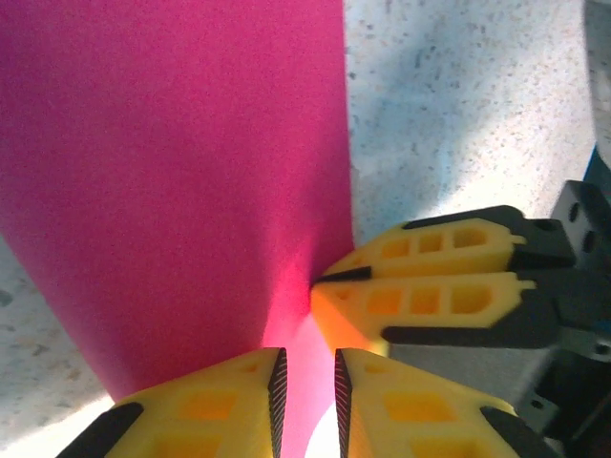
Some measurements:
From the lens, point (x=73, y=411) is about 3.2 inches away.
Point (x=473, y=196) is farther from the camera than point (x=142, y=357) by 4.7 inches.
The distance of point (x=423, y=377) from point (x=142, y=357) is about 2.5 inches.
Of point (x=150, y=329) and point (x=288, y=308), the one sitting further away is point (x=288, y=308).
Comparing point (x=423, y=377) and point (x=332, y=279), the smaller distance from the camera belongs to point (x=423, y=377).
